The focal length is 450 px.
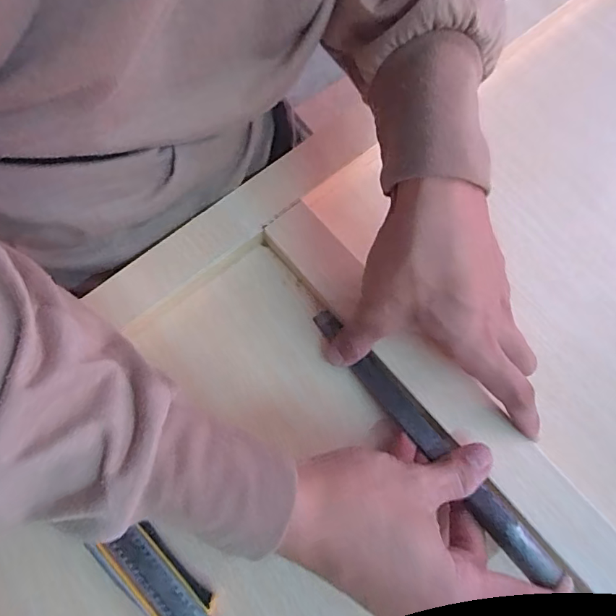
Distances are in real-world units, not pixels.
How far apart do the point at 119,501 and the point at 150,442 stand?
0.024 metres

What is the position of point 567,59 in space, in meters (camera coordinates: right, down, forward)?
(0.236, -0.226, 0.413)

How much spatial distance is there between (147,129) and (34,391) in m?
0.159

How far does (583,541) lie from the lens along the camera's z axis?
0.909 ft

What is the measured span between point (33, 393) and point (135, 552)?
15.2cm

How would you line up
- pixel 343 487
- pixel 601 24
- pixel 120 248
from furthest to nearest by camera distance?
pixel 601 24, pixel 120 248, pixel 343 487

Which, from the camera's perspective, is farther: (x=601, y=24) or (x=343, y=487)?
(x=601, y=24)

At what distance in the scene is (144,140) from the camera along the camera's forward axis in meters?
0.261

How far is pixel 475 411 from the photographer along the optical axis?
11.59 inches

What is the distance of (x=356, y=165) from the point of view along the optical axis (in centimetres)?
35.7

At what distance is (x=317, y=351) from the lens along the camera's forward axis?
323 millimetres

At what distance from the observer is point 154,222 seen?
32.7 cm

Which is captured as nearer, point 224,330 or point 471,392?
point 471,392

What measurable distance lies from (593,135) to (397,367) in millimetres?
275

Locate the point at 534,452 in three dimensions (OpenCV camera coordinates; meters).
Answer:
(0.145, 0.092, 0.290)

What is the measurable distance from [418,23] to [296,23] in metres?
0.067

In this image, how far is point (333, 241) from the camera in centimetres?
32.4

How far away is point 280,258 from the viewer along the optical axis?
34.0cm

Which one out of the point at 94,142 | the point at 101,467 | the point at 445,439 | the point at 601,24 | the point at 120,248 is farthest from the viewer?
the point at 601,24

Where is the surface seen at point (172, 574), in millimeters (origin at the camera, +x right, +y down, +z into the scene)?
(-80, 158, 269)

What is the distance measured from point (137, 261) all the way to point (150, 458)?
0.171m

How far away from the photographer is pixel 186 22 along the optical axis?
0.229m

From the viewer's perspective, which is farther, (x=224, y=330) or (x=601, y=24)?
(x=601, y=24)
